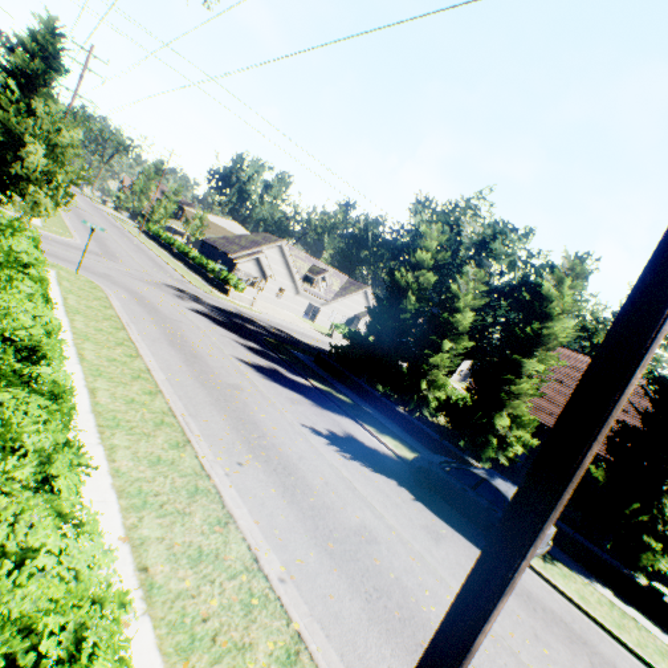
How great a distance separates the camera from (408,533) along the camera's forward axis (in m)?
10.4

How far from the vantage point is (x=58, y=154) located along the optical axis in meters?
19.1

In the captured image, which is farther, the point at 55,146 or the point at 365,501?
the point at 55,146

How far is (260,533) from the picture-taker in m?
7.78

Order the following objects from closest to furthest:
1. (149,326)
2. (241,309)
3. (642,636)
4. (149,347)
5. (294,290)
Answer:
(642,636)
(149,347)
(149,326)
(241,309)
(294,290)

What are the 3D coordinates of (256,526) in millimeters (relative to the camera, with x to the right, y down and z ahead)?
(-1477, 3707, 7924)

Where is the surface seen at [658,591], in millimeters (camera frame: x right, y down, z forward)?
(9843, 7830, 11835)

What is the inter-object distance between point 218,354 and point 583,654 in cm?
1599

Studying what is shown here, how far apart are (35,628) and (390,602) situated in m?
6.20

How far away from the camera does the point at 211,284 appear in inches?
1710

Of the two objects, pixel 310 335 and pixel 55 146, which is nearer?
pixel 55 146

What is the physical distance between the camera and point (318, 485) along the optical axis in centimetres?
1075

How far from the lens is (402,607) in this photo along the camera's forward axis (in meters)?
7.39

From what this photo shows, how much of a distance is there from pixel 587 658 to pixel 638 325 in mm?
10485

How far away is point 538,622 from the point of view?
893 centimetres

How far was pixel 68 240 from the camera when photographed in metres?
29.8

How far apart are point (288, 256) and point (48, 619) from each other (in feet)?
170

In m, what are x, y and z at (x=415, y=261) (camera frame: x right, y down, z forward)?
(4.83, -4.16, 25.15)

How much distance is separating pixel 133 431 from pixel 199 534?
10.9 feet

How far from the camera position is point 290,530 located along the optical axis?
8.27m

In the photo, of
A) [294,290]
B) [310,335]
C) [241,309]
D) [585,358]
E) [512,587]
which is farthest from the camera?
[294,290]

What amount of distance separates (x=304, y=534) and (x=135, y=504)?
325 centimetres

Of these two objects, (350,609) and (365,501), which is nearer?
(350,609)
